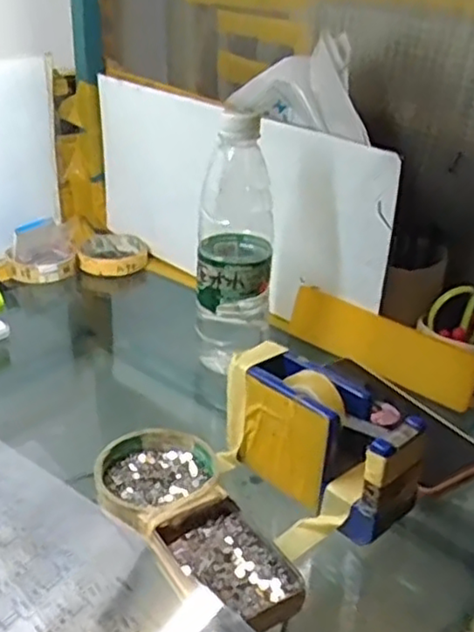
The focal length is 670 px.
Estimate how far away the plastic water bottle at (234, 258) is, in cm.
57.2
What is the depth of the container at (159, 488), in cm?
45.9
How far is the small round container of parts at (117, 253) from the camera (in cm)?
83.2
